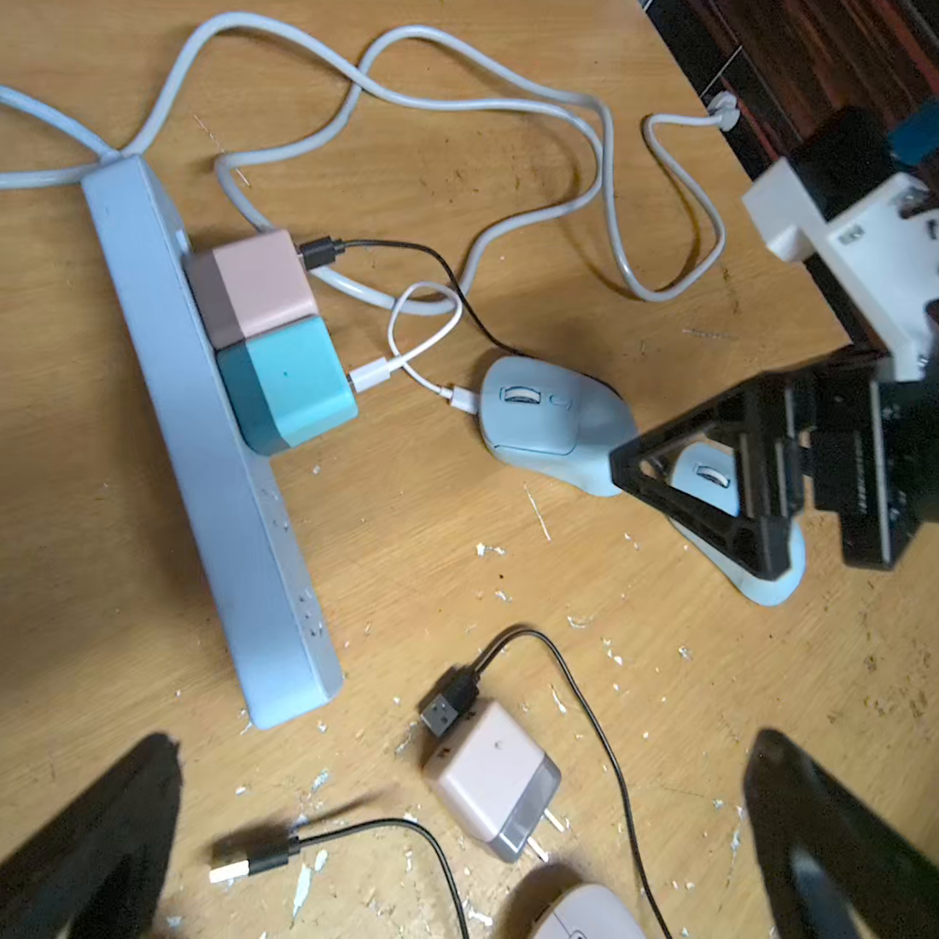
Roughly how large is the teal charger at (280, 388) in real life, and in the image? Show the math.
Actual size ≈ 4.5 cm
Endpoints: (232, 407), (341, 365)
Size in the image = √((341 - 232)² + (407 - 365)²) = 117 px
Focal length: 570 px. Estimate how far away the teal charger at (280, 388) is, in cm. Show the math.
Distance from the camera = focal length × actual size / size in the image = 570 × 4.5 / 117 = 21.9 cm
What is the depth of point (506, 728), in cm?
24.4
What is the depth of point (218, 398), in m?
0.22
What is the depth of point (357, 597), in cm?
26.4
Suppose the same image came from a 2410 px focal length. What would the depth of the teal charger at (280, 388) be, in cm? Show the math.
Distance from the camera = focal length × actual size / size in the image = 2410 × 4.5 / 117 = 92.7 cm
